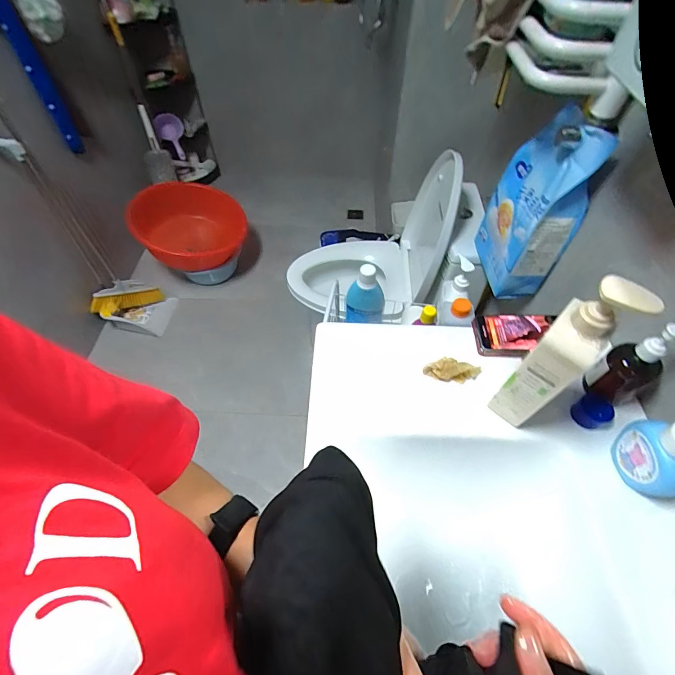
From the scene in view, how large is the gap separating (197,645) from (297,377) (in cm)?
126.8

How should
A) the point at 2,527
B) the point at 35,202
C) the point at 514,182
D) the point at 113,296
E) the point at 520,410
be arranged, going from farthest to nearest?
the point at 113,296
the point at 35,202
the point at 514,182
the point at 520,410
the point at 2,527

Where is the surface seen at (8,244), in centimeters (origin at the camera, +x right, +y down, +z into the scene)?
(-113.3, -32.0, 123.7)

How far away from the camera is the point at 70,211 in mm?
1396

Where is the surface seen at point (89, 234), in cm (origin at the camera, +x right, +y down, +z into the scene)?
(-101.7, -42.2, 147.4)

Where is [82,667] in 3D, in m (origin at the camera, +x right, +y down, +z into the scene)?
(-0.098, 0.127, 0.138)

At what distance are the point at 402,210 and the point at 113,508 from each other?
4.843 feet

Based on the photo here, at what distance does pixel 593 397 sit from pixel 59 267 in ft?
5.71

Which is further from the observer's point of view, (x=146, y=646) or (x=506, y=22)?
(x=506, y=22)

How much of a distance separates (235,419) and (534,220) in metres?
1.21

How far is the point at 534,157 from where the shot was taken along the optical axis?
0.75m

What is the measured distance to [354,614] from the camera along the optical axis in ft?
0.68

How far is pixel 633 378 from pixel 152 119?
7.288 ft

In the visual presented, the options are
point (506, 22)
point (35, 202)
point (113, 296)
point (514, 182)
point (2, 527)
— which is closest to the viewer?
point (2, 527)

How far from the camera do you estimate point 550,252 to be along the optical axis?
751 mm

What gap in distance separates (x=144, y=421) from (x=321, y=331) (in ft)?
1.30

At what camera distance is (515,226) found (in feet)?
2.55

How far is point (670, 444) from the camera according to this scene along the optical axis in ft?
1.40

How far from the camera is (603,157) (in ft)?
2.00

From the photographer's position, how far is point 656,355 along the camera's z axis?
47.4cm

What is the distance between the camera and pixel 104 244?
1531mm

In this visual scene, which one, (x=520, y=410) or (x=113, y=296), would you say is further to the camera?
(x=113, y=296)

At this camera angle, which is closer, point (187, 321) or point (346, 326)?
point (346, 326)
